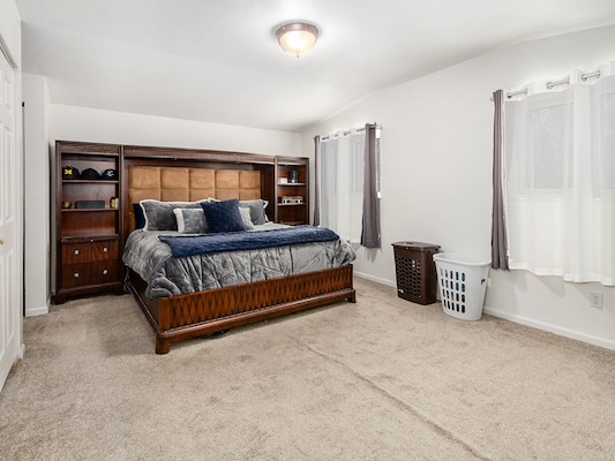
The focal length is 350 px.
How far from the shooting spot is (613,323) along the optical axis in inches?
104

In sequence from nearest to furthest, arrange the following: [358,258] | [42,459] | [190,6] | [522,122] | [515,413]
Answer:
[42,459], [515,413], [190,6], [522,122], [358,258]

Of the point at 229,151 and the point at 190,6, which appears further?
the point at 229,151

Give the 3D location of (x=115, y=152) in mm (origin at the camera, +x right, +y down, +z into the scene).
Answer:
(-2227, -905, 3982)

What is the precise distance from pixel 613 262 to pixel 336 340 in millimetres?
2062

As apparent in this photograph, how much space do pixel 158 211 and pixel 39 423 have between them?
2.70 metres

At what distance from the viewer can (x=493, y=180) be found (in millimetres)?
3225

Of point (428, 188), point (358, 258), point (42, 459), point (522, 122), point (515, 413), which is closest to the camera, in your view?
point (42, 459)

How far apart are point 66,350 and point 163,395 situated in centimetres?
110

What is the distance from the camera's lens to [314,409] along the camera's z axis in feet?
6.10

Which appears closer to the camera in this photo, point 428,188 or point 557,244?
point 557,244

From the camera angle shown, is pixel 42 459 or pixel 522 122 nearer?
pixel 42 459

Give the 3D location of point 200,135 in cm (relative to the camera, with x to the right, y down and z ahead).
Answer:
(-155, -137, 498)

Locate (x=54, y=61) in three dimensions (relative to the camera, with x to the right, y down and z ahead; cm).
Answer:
(-233, -155, 313)

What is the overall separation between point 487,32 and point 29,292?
4.67 m

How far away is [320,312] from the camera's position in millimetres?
3419

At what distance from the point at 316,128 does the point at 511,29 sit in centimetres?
317

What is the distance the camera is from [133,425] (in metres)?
1.70

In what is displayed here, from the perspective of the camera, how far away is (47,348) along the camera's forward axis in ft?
8.32

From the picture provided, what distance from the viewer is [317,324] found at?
312cm

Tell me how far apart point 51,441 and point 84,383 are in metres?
0.54

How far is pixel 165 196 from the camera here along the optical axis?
4.67 m

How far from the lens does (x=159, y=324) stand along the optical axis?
2570 millimetres
